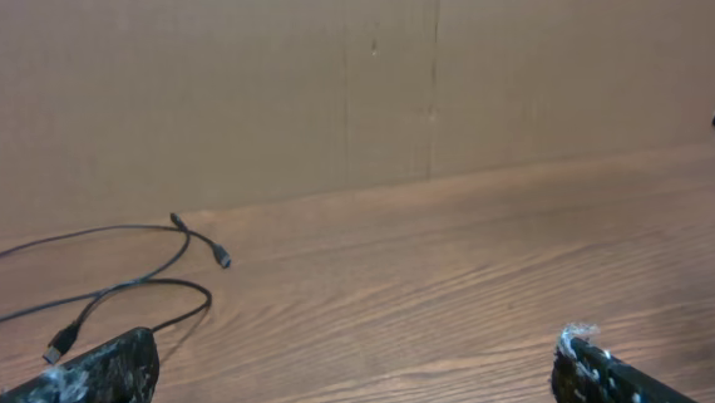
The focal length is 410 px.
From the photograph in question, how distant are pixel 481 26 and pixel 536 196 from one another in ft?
0.927

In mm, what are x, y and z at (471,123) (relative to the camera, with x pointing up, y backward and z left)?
(135, -708, -197)

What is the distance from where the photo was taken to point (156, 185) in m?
0.617

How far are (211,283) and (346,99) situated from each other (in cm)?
33.3

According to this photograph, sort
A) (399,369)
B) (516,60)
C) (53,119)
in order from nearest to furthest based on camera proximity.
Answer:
1. (399,369)
2. (53,119)
3. (516,60)

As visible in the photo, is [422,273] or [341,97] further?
[341,97]

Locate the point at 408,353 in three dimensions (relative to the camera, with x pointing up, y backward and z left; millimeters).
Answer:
(-146, -389, -49)

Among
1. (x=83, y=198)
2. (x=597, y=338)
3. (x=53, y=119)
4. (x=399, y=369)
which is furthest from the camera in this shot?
(x=83, y=198)

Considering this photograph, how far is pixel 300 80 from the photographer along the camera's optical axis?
60.4 cm

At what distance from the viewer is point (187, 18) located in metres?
0.533

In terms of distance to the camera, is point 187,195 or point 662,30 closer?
point 187,195

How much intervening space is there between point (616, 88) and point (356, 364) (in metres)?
0.711

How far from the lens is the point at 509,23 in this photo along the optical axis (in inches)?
25.43

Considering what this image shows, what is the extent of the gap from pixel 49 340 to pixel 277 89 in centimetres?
41.1

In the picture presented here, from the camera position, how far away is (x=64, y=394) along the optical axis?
6.6cm

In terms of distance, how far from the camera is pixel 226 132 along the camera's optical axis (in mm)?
609

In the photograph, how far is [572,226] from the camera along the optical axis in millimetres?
577

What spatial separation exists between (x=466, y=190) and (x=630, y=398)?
2.075 feet

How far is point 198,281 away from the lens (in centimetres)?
49.3

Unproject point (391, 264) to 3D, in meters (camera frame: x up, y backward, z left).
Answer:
(-0.079, -0.515, -0.044)

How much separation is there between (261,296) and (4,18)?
0.449 meters

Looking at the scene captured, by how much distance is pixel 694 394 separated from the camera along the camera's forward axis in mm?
341
